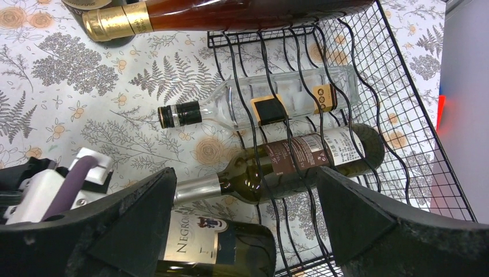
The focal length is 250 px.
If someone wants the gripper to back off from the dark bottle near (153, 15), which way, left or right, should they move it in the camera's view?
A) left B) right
B
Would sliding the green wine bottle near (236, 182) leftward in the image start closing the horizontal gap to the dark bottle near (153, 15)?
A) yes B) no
A
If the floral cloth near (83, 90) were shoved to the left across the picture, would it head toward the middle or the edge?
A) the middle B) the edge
B
